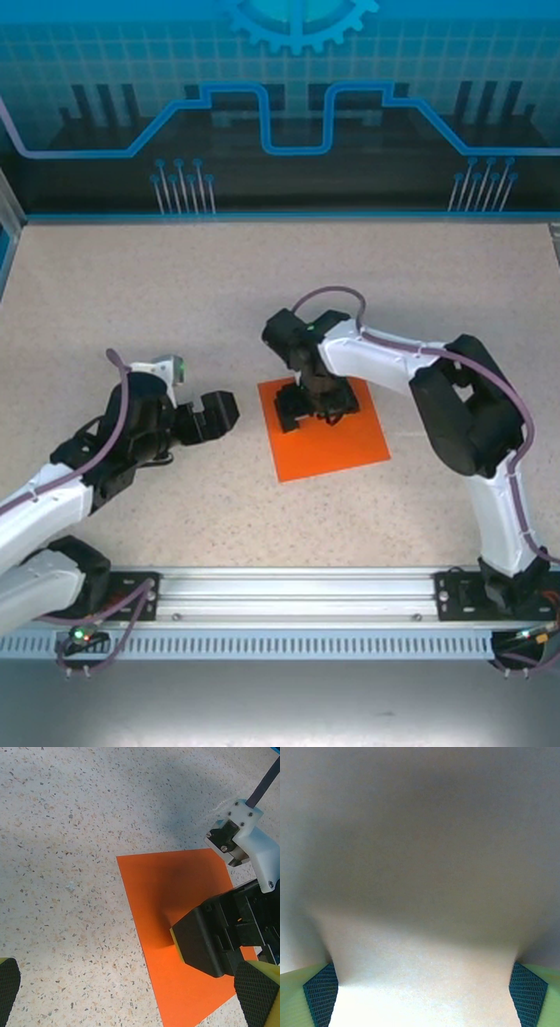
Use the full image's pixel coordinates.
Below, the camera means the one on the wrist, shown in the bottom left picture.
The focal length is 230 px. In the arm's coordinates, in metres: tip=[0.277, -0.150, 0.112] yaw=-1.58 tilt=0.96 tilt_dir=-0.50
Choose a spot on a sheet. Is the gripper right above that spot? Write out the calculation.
Sheet: at (170, 887)
Going straight down, the gripper lands at: (53, 967)
Error right in the image: about 0.126 m
Error up in the image: about 0.089 m
Image right, in the arm's axes = (cos(yaw), sin(yaw)) = (cos(-1.58), sin(-1.58)) = (-0.009, -1.000)
Image up, in the arm's axes = (-sin(yaw), cos(yaw)) = (1.000, -0.009)
Move = error right * image right + error up * image up = 0.126 * (-0.009, -1.000) + 0.089 * (1.000, -0.009) = (0.088, -0.127) m
New position = tip + move = (0.277, -0.150) + (0.088, -0.127) = (0.365, -0.277) m
Length of the move = sqrt(0.088^2 + (-0.127)^2) = 0.155 m
Lined up (within 0.02 m)? 0.155 >= 0.02, so no
